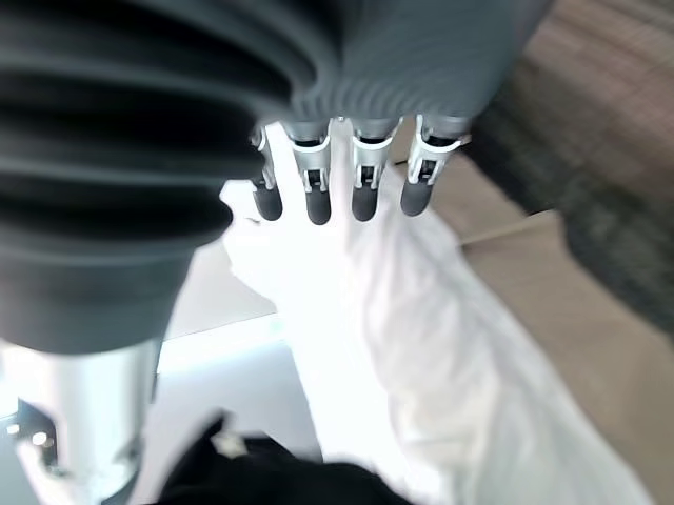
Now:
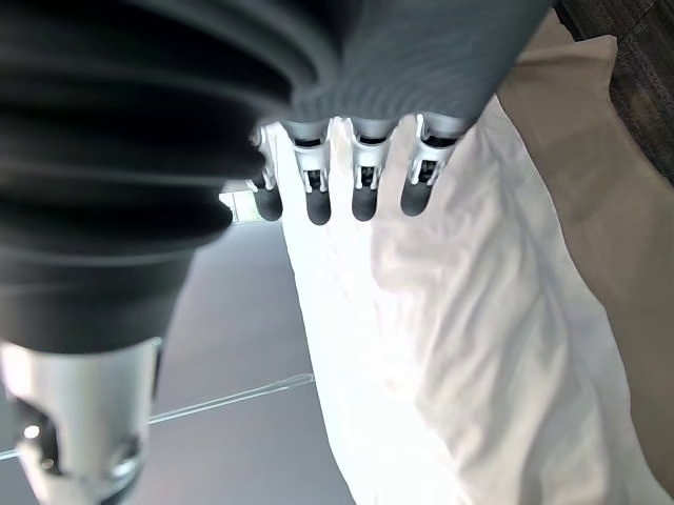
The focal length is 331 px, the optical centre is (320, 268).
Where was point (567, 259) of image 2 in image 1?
[575, 416]
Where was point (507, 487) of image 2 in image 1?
out of view
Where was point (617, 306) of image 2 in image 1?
[639, 460]
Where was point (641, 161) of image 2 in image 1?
[616, 306]
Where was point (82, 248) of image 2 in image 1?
on the gripper
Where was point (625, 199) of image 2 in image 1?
[612, 345]
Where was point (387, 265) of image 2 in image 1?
[403, 437]
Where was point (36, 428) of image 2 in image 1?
on the gripper
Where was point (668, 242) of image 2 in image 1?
[668, 382]
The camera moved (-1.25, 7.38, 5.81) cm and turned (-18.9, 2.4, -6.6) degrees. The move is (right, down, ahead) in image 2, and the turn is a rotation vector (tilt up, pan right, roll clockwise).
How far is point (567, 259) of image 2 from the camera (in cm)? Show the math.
In image 1: (575, 416)
Lens distortion: small
Without the rotation = (575, 416) rotated by (18.9, -2.4, 6.6) degrees = (521, 319)
Disparity in y = 319 - 259 = 60 px
Pixels from centre = 319 - 268 = 51 px
Depth = (focal length * move down - pixels from centre * move ahead) / disparity = (331 * 7.38 - 51 * 5.81) / 60 = (2442.78 - 296.31) / 60 = 2146.47 / 60 = 35.8 cm
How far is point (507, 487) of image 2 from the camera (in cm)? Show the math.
In image 1: out of view, so can't triangulate
Depth by eye ≈ 30.9 cm
